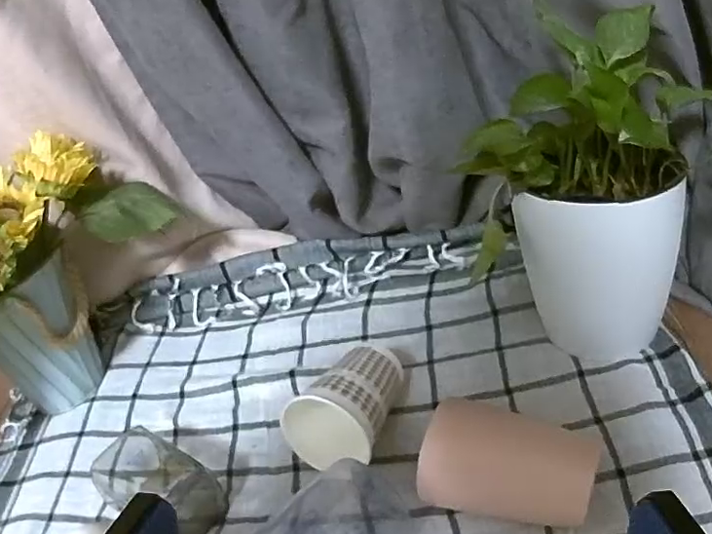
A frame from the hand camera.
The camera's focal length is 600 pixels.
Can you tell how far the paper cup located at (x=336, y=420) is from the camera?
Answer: Approx. 0.413 m.
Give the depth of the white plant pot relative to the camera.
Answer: Approx. 0.411 m.
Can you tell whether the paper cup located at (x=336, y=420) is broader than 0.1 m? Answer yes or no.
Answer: No.
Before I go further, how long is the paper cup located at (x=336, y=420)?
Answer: Approx. 0.101 m.
